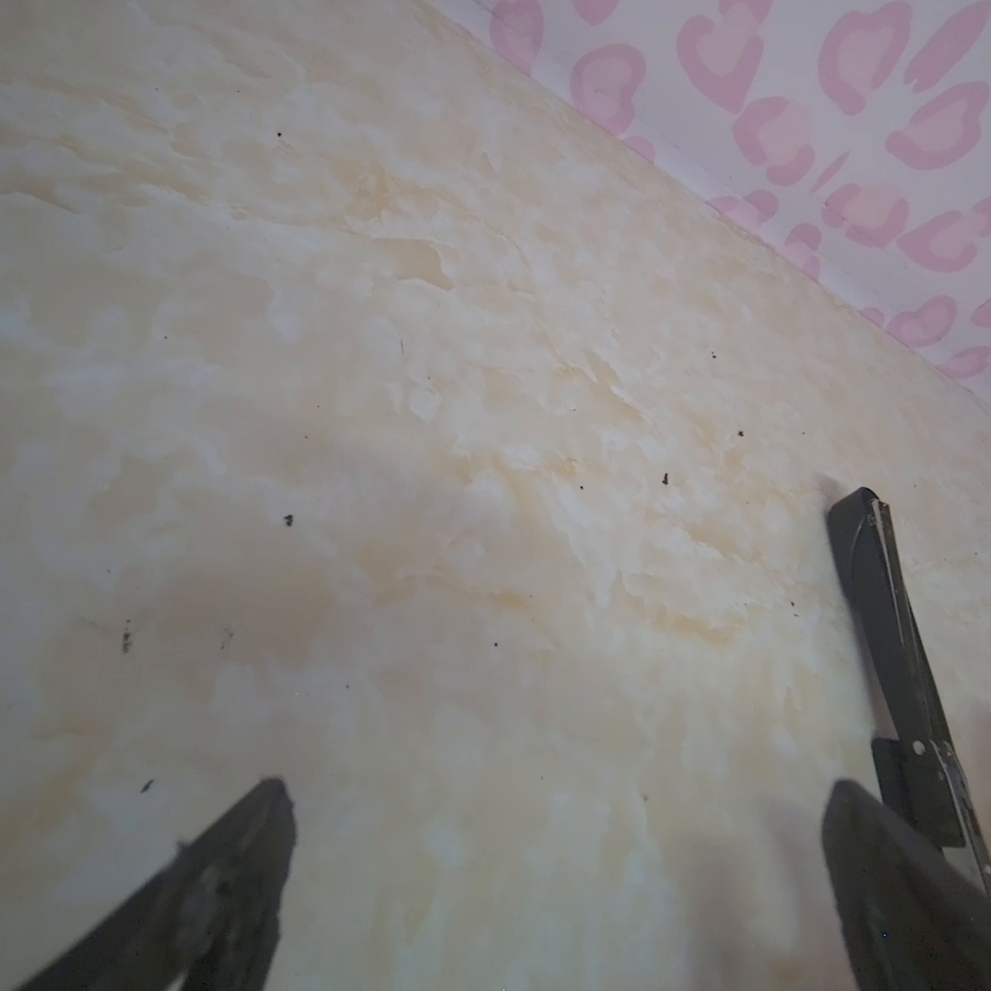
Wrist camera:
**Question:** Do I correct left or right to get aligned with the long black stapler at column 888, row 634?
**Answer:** right

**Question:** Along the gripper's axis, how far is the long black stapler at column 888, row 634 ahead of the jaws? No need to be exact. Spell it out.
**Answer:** seven inches

